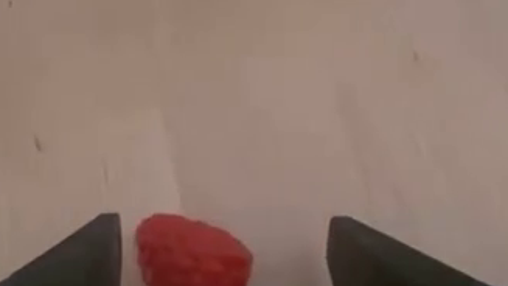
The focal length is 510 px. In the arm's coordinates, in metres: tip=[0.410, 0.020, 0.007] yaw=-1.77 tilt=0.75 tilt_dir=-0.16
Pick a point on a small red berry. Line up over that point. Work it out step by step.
Small red berry: at (196, 269)
Spot straight below the gripper: (231, 247)
Offset right in the image ≈ -0.007 m
Offset up in the image ≈ -0.005 m
Image right, in the arm's axes = (cos(yaw), sin(yaw)) = (cos(-1.77), sin(-1.77)) = (-0.198, -0.980)
Image up, in the arm's axes = (-sin(yaw), cos(yaw)) = (0.980, -0.198)
Move = offset right × image right + offset up × image up = -0.007 × (-0.198, -0.980) + (-0.005) × (0.980, -0.198) = (-0.004, 0.008) m
New position = tip + move = (0.410, 0.020) + (-0.004, 0.008) = (0.406, 0.028) m
Distance to move = √((-0.004)² + 0.008²) = 0.009 m
Lined up before the move (within 0.02 m)? 0.009 < 0.02, so yes
